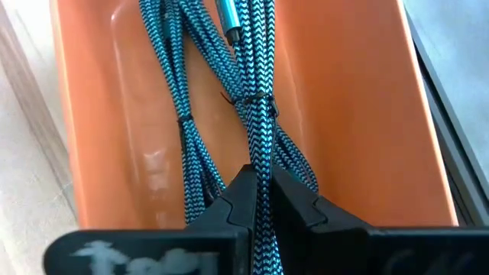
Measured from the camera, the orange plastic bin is 5.3 in away.
